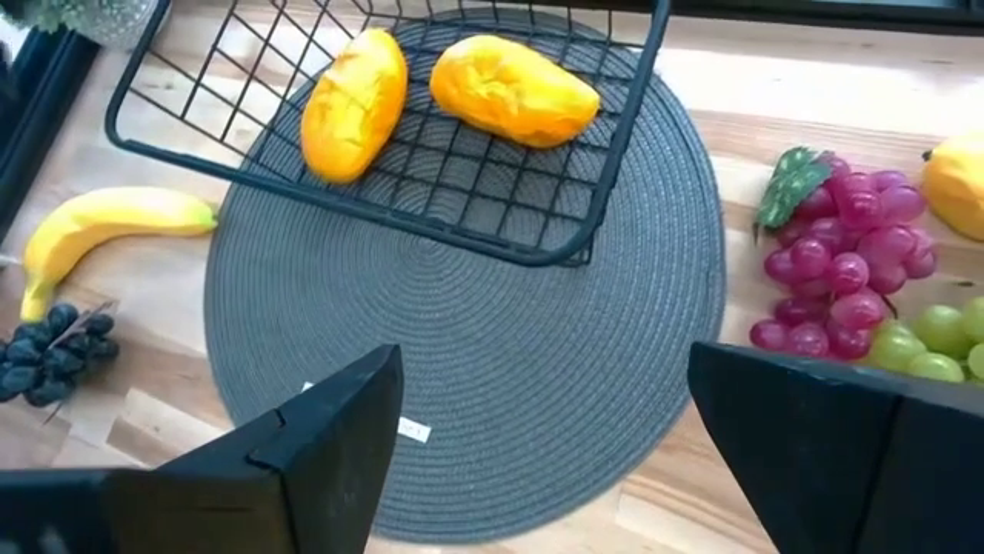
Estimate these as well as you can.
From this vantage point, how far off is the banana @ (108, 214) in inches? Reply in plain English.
From where the picture was taken, the banana @ (108, 214) is about 15.6 inches away.

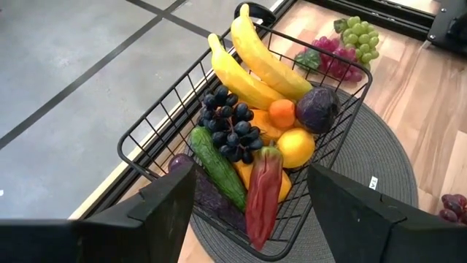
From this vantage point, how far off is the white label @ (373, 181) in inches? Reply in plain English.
From where the picture was taken, the white label @ (373, 181) is about 14.3 inches away.

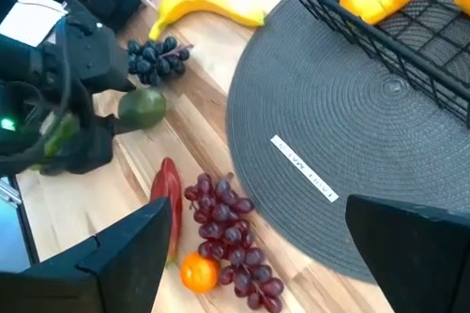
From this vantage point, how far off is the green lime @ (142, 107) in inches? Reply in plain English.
From where the picture was taken, the green lime @ (142, 107) is about 16.2 inches away.

